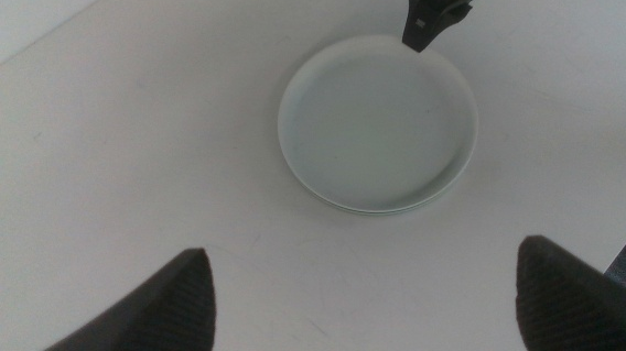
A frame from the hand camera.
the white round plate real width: 19.7 cm
